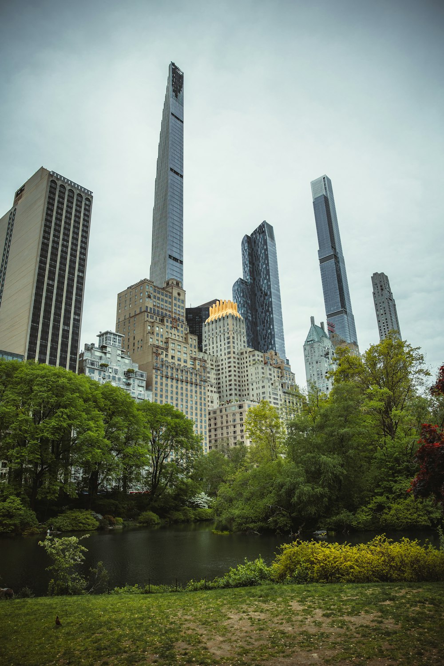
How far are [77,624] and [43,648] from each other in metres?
2.14

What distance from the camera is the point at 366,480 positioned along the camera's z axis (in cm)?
3947

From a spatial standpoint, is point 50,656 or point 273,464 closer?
point 50,656

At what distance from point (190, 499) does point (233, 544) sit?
41.4m

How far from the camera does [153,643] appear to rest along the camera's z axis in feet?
37.3

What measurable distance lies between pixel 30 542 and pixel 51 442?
58.6ft

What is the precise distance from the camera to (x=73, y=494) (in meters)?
54.0

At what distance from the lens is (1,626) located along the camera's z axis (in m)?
13.0

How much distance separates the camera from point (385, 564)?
1742cm

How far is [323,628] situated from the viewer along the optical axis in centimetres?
1191

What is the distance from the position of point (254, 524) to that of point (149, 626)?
33440mm

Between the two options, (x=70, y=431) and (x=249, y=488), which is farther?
(x=70, y=431)

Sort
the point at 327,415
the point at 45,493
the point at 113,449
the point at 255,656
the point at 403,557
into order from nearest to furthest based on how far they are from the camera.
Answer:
the point at 255,656 < the point at 403,557 < the point at 327,415 < the point at 45,493 < the point at 113,449

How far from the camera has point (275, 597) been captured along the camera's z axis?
15570mm

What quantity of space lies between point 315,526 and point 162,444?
40.6 metres

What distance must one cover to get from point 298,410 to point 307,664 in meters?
44.0

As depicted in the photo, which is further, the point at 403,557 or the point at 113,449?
the point at 113,449

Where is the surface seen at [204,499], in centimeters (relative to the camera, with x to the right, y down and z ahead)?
(-321, 3123, 7944)

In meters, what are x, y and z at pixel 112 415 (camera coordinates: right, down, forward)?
(-17.07, 12.86, 65.69)

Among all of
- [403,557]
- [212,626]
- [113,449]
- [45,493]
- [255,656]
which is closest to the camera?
[255,656]

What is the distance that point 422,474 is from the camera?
1428 cm

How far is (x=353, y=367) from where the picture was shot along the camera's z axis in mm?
50906

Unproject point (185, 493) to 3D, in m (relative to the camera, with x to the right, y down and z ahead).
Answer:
(-6.37, 28.35, 74.50)
